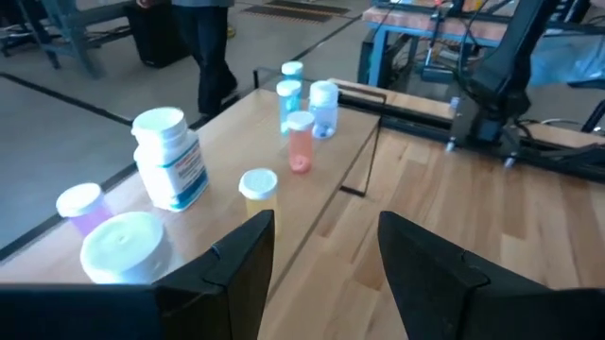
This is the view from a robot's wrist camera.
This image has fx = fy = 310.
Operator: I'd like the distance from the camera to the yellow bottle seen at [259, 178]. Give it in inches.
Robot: 9 inches
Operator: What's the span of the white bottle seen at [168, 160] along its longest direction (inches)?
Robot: 4 inches
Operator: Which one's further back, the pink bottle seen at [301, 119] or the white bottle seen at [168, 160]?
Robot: The pink bottle
